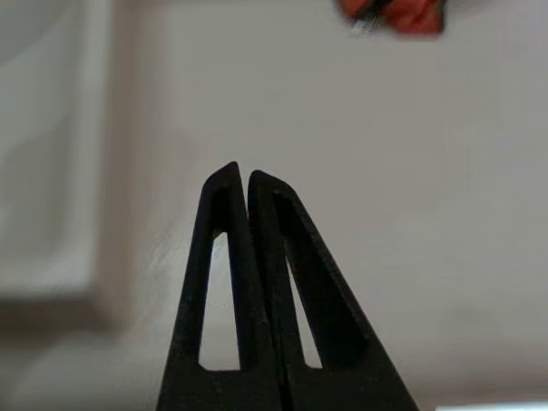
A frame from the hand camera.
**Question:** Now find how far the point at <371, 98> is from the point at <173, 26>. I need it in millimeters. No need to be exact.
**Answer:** Around 140 mm.

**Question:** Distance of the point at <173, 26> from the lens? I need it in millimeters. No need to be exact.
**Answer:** Depth: 390 mm.

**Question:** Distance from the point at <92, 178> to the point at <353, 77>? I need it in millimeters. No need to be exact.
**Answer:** approx 183 mm

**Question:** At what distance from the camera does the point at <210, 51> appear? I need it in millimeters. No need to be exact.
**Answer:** Approximately 383 mm.

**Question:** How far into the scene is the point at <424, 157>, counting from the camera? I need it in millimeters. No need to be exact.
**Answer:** It's roughly 348 mm from the lens.

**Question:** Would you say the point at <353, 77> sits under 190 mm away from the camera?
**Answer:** No.

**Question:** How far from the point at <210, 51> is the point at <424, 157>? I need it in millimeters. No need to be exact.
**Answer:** Somewhere around 151 mm.

